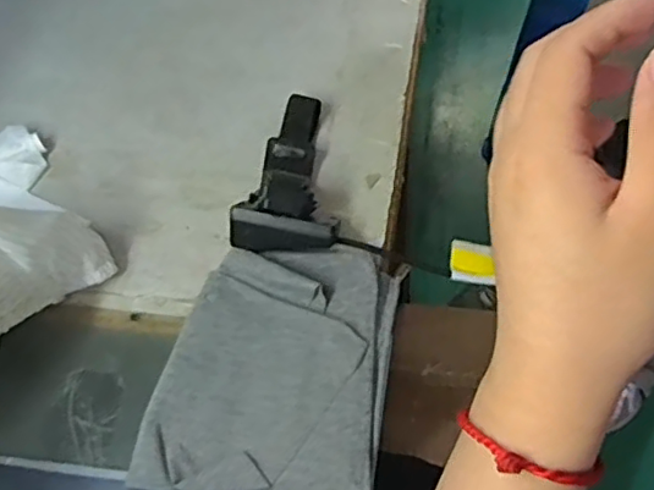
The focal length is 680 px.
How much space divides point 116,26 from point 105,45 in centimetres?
2.2

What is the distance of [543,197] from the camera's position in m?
0.21

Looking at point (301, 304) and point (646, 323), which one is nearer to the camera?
point (646, 323)

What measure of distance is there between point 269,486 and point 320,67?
322mm

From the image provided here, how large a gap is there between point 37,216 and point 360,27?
29.6 cm

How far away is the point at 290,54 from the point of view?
55.4cm

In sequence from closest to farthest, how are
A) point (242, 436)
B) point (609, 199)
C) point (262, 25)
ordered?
point (609, 199) → point (242, 436) → point (262, 25)

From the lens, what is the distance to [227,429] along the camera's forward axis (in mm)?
404

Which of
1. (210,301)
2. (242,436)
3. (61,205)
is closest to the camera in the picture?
(242,436)

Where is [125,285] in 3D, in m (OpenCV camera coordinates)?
(-0.135, 0.027, 0.469)

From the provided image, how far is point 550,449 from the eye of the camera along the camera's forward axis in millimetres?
222

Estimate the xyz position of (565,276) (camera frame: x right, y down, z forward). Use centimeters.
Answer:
(7.5, 1.0, 21.0)

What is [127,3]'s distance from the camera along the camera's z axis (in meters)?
0.60

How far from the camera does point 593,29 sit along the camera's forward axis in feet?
0.74

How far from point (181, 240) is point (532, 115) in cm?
31.2

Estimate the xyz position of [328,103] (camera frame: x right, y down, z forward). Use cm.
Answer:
(0.2, -11.0, 53.2)

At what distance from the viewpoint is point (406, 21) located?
1.883 ft

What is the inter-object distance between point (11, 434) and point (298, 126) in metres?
0.27

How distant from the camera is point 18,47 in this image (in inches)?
23.25

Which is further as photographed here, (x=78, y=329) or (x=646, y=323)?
(x=78, y=329)

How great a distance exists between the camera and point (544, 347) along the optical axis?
0.22 metres

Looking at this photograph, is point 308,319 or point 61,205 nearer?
point 308,319

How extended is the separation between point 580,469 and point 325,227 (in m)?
0.25
